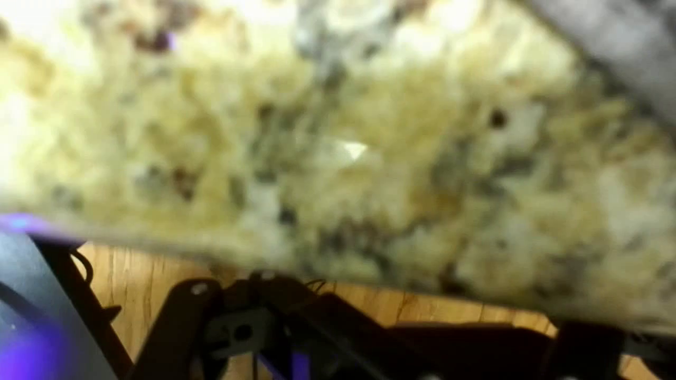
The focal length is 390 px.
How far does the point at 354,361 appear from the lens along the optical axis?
3.08 inches

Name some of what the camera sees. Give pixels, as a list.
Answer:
- granite counter (370, 184)

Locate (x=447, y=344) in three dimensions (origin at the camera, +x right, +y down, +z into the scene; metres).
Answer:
(0.025, 0.036, 0.090)

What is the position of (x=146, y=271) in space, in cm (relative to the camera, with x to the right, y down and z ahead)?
(-47.4, 19.8, 95.7)

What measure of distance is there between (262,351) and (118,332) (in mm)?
1098

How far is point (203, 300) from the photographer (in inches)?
4.01

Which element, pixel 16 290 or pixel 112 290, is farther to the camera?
pixel 112 290

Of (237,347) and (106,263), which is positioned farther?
(106,263)

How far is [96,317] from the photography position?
195 millimetres

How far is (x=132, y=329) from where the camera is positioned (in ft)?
3.311

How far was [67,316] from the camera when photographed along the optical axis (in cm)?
18.7

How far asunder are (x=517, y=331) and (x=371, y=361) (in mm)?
42

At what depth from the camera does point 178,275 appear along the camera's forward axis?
0.966m

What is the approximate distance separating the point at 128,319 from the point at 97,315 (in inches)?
37.15

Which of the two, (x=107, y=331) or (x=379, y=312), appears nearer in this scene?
(x=107, y=331)

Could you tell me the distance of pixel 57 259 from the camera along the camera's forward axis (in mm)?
179

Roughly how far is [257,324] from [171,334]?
0.030m

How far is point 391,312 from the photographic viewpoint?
1030 mm
